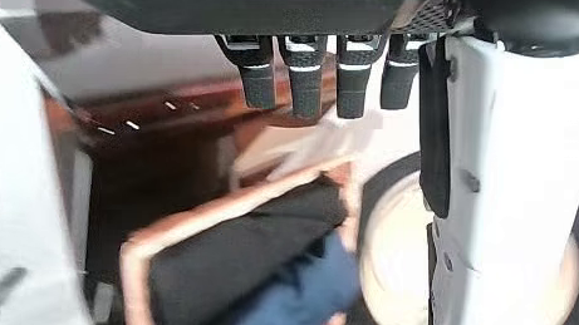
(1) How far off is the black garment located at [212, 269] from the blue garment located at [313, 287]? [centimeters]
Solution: about 11.2 cm
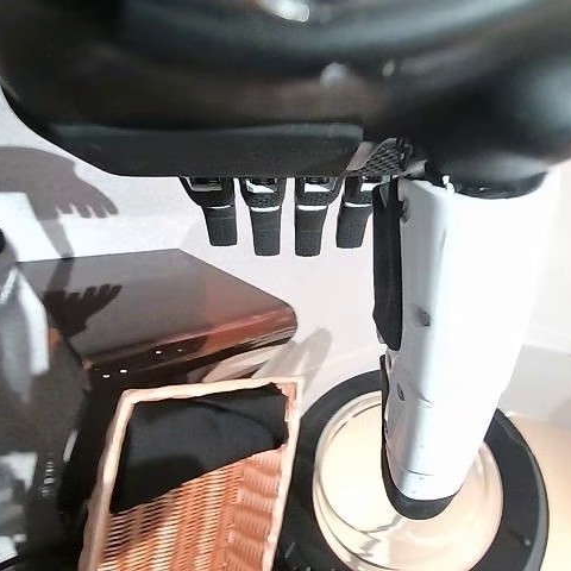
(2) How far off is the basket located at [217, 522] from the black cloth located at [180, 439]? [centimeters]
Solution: about 16.3 cm
